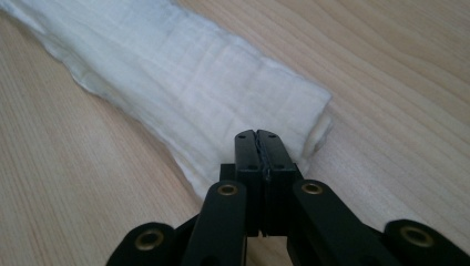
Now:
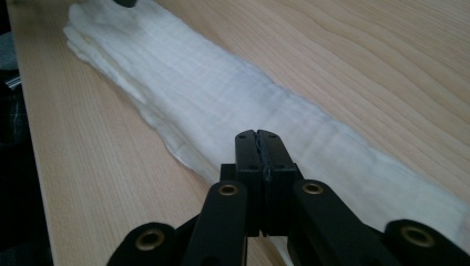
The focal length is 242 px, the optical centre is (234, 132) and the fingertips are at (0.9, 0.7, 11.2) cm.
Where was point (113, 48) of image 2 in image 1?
out of view
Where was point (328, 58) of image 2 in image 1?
out of view
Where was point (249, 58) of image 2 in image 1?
out of view
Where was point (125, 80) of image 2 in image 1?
[22, 11]
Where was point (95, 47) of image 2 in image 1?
out of view
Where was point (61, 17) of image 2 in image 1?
out of view
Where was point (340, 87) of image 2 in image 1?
[250, 10]
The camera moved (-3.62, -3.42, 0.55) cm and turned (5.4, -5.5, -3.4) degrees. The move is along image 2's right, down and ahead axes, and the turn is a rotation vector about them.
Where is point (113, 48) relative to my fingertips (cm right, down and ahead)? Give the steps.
Same point in image 1: out of view, so can't triangulate
Depth by eye ≈ 19.5 cm
Right of the camera = (x - centre x) · depth / focal length = (113 - 234) · 19.5 / 242 = -9.8 cm
Down from the camera = (y - centre y) · depth / focal length = (48 - 132) · 19.5 / 242 = -6.8 cm
Offset = (right, down, depth) - fingertips = (-9.8, -6.8, 19.5) - (0.9, 0.7, 11.2) = (-10.7, -7.5, 8.3) cm
Between the fingers? no
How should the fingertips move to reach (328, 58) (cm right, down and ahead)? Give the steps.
Same point in image 1: out of view, so can't triangulate
Depth by eye ≈ 17.0 cm
Right of the camera = (x - centre x) · depth / focal length = (328 - 234) · 17.0 / 242 = 6.6 cm
Down from the camera = (y - centre y) · depth / focal length = (58 - 132) · 17.0 / 242 = -5.2 cm
Offset = (right, down, depth) - fingertips = (6.6, -5.2, 17.0) - (0.9, 0.7, 11.2) = (5.7, -5.9, 5.8) cm
Between the fingers? no
